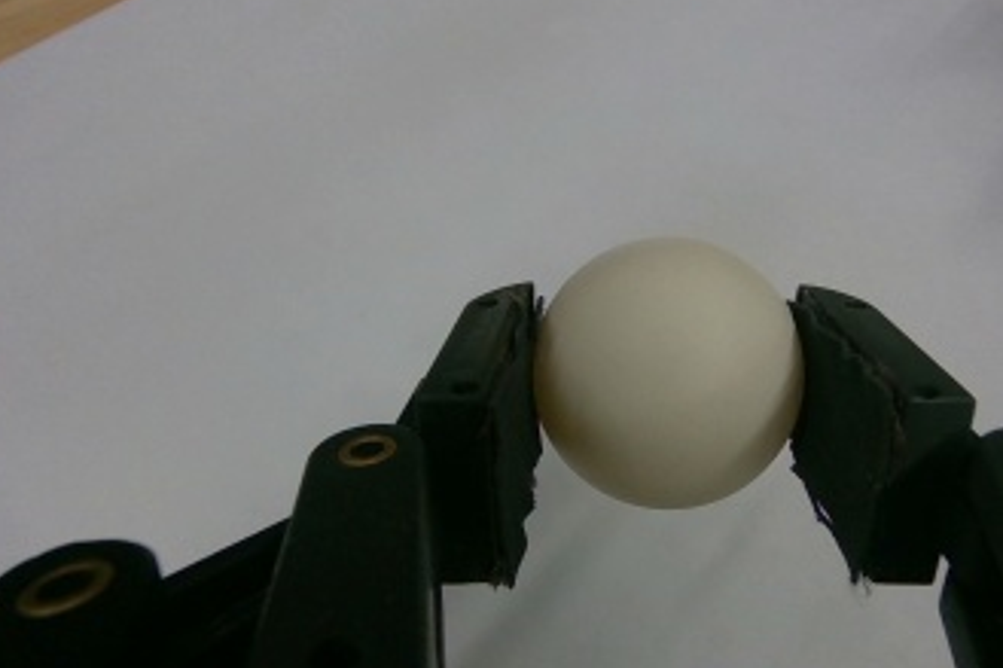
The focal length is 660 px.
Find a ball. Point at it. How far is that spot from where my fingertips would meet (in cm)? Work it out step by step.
Where the fingertips would meet: pixel (660, 361), depth ≈ 11.4 cm
Ball: pixel (669, 370), depth ≈ 7.5 cm
Forward = object depth - fingertip depth = 7.5 - 11.4 = -3.9 cm
Right of the fingertips ≈ -0.2 cm
Down from the fingertips ≈ -0.1 cm
Distance = √(forward² + right² + down²) = √((-3.9)² + (-0.2)² + (-0.1)²) = 3.9 cm
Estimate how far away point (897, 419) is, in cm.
6.4
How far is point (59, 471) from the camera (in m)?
0.188
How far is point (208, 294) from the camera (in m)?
0.220
